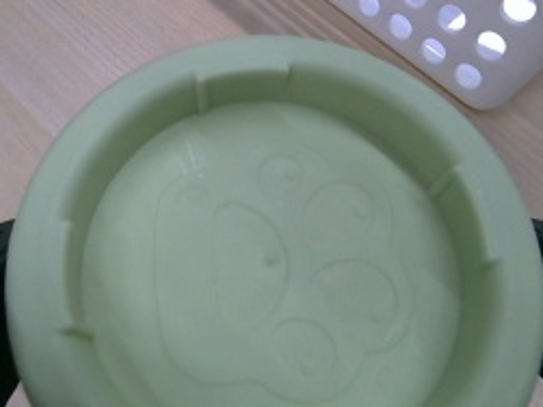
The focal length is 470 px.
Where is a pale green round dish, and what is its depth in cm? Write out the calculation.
Position in the image: (273, 280)
Opposite edges: (11, 247), (535, 247)
Span in the image = 535 - 11 = 524 px
True span ~ 7.5 cm
Depth = focal length * true span / span in the image = 470 * 7.5 / 524 = 6.7 cm
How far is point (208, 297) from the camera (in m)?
0.070
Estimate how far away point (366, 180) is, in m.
0.076
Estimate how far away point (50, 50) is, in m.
0.175
